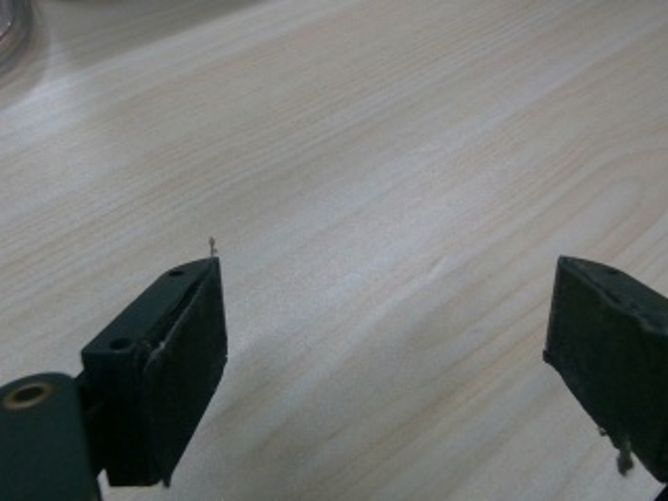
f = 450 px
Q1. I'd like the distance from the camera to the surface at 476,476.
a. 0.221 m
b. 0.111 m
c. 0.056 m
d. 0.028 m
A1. b.

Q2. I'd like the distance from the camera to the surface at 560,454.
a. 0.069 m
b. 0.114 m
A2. b.

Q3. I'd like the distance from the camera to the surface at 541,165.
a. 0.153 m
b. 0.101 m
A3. a.

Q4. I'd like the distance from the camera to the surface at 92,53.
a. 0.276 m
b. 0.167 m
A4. b.

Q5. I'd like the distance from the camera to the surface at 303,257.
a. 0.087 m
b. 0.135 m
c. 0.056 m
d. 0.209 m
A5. b.

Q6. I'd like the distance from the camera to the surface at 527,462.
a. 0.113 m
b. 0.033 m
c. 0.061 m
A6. a.

